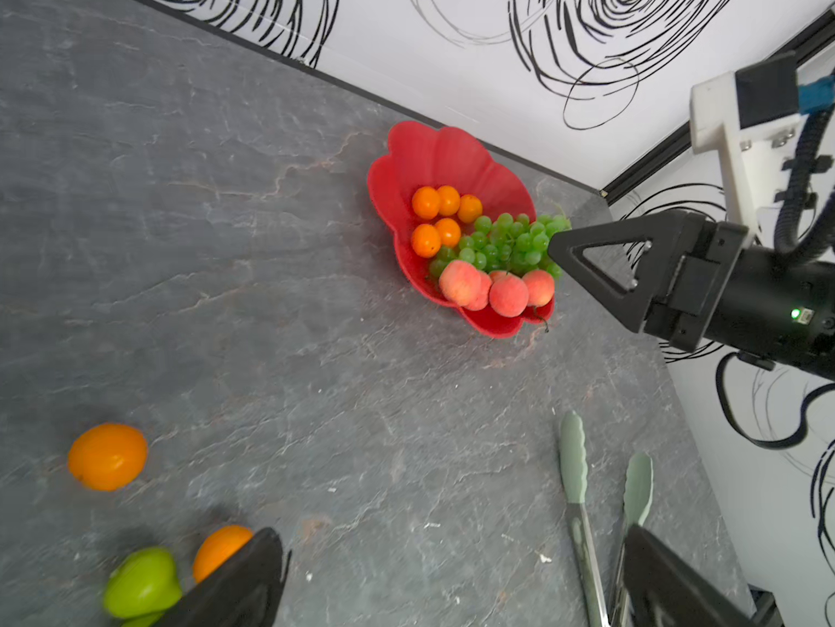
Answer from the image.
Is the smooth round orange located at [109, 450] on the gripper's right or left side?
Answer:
Left
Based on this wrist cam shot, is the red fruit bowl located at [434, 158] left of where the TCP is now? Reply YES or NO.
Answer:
YES
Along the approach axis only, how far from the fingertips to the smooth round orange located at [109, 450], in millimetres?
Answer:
91 millimetres
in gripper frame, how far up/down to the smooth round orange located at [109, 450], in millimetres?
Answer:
Down 53 millimetres
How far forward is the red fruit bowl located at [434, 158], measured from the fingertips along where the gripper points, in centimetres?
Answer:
41.8 centimetres
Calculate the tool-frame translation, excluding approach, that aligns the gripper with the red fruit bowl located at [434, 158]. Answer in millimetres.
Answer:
Left 19 millimetres, then up 65 millimetres
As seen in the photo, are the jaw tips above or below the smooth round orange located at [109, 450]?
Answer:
Below
